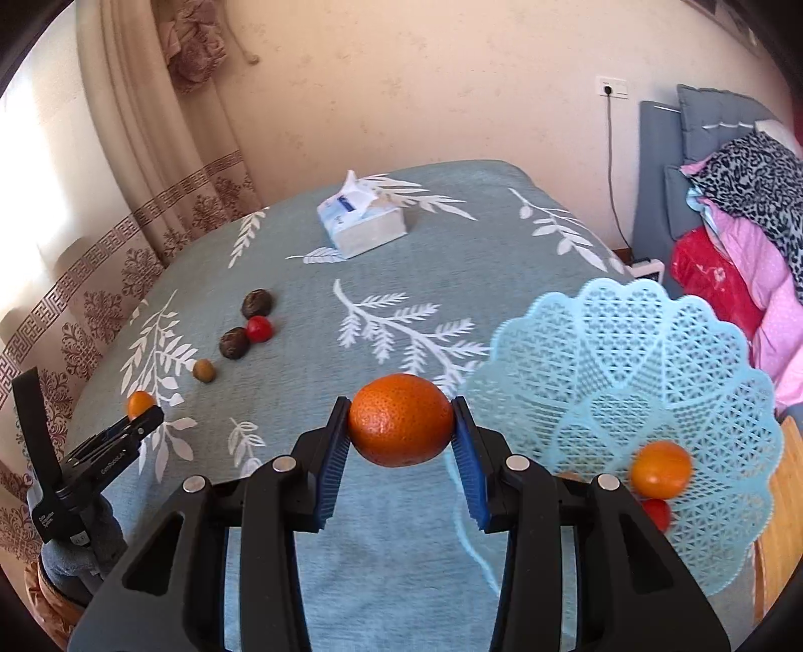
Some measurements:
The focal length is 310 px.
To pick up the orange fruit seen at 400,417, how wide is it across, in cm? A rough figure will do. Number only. 4
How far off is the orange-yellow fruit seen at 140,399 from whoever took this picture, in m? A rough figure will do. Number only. 0.21
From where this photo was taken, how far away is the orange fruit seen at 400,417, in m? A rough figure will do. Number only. 0.10
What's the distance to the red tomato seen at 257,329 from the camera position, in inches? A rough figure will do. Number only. 12
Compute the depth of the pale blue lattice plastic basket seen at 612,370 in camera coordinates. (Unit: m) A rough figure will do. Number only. 0.18
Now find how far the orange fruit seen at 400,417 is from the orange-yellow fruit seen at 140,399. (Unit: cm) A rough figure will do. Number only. 27
